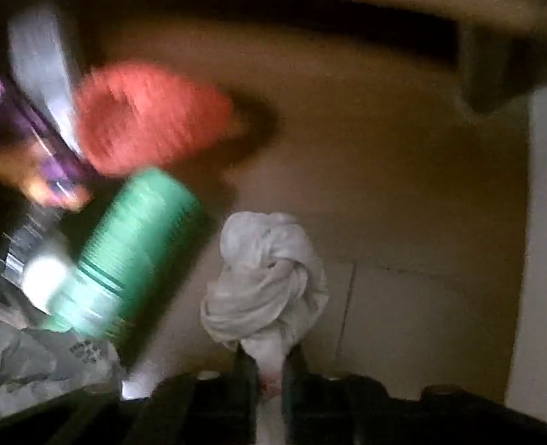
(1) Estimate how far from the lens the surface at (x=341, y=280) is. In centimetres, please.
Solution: roughly 28.5 cm
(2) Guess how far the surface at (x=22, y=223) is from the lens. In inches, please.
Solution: roughly 10.6 in
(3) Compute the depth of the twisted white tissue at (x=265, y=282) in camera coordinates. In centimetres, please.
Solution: roughly 13.0 cm
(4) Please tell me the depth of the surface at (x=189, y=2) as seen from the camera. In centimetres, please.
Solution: roughly 32.7 cm
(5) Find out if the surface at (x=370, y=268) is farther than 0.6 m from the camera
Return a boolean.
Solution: false
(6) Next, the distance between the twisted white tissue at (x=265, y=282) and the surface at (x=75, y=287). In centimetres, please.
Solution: roughly 17.0 cm
